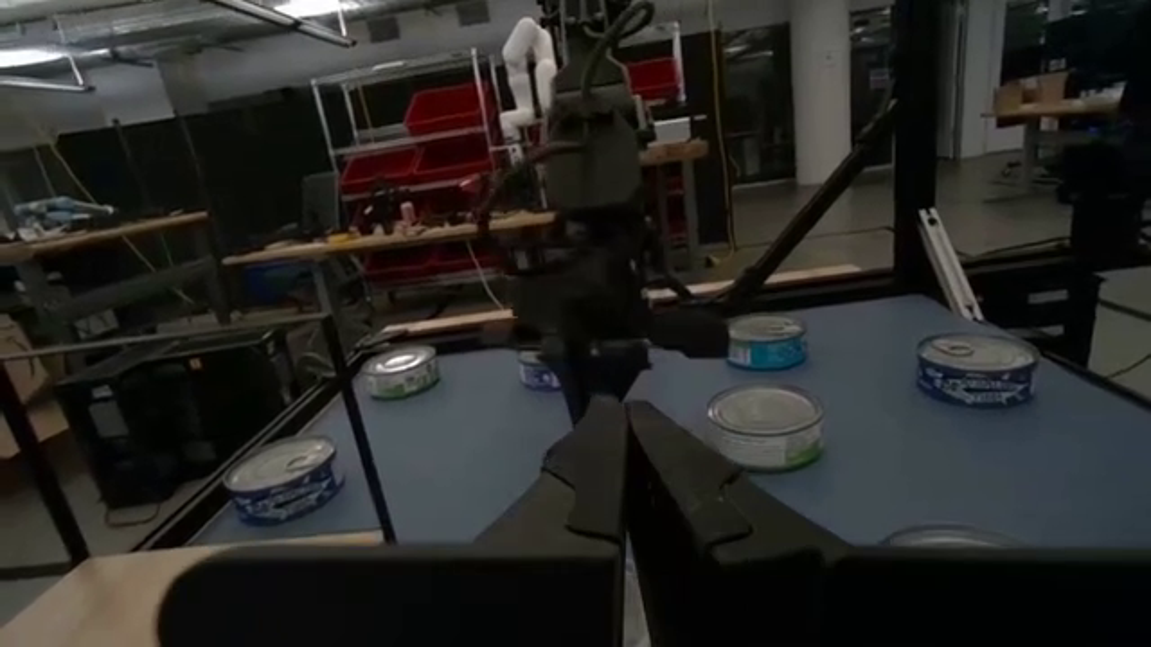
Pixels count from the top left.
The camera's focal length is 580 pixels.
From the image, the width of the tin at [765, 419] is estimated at 3.0 in.
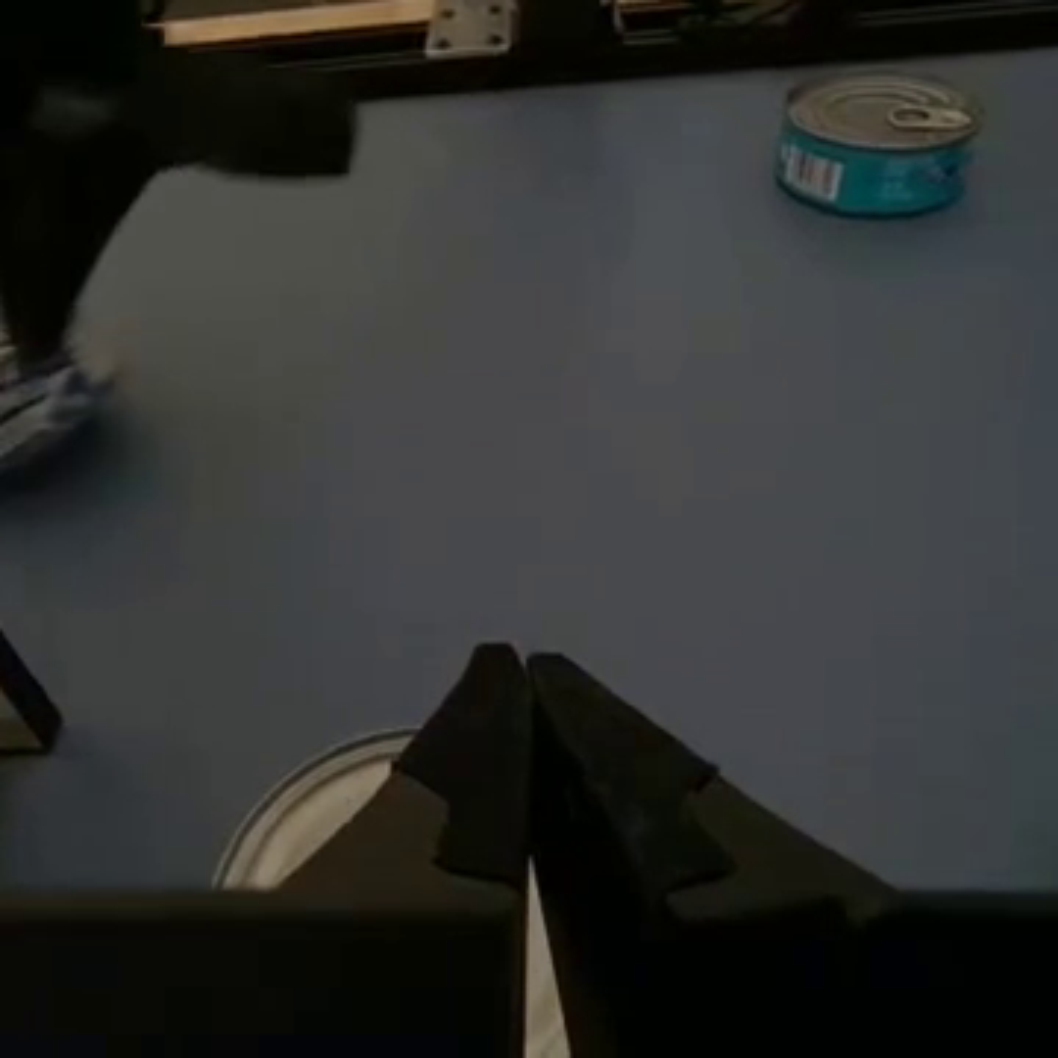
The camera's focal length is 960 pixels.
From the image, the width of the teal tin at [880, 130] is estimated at 3.1 in.
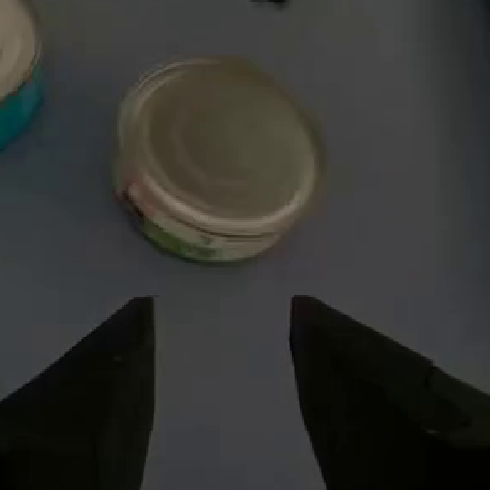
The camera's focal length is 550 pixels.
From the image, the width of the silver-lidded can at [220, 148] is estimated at 3.3 in.
